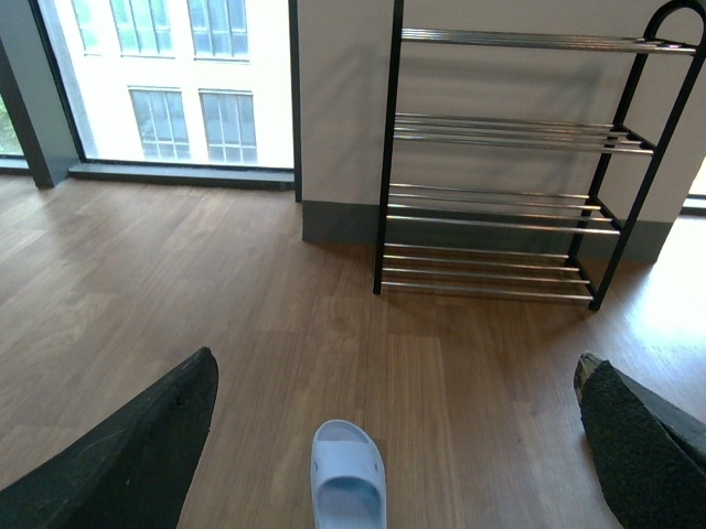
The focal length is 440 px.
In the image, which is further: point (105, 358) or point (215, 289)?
point (215, 289)

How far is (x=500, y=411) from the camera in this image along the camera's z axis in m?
0.735

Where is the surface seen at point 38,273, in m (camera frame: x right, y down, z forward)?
(-0.755, 0.007, 1.047)

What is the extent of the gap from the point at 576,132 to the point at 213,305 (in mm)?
884

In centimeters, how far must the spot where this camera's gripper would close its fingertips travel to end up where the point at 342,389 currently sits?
68.7

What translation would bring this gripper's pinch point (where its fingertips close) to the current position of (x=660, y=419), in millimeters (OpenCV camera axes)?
(44, 4, -27)

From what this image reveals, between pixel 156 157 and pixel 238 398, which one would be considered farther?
pixel 156 157

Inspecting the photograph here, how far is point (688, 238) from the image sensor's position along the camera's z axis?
4.088 ft

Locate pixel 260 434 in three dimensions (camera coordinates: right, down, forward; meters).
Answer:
(-0.144, 0.257, 0.690)

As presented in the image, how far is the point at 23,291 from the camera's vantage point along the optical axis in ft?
3.230

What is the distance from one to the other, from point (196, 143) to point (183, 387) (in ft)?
6.186

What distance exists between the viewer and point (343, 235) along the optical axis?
1.220 metres

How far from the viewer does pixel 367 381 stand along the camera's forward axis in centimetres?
77.8

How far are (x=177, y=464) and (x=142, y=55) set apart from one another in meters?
1.903

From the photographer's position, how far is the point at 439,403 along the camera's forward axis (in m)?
0.744

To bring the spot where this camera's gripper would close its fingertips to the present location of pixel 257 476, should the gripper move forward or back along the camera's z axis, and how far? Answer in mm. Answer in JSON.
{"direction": "forward", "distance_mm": 534}

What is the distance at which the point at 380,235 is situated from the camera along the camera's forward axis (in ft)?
3.219

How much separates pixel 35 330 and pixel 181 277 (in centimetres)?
30.4

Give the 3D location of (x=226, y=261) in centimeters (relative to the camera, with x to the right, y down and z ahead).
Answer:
(-31.8, -2.3, 111.2)

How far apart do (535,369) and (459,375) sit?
0.146m

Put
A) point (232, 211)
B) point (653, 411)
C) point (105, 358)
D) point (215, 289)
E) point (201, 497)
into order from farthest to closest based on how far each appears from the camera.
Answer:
point (232, 211) > point (215, 289) > point (105, 358) > point (201, 497) > point (653, 411)

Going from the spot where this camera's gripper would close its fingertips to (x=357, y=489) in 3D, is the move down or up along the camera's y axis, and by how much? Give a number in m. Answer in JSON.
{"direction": "down", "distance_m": 0.265}

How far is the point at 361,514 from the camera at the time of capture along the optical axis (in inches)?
22.34

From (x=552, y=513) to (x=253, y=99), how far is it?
1601 mm

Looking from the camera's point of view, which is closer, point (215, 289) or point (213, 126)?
point (215, 289)

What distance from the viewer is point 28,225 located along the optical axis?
127.4 centimetres

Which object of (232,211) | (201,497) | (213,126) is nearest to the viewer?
(201,497)
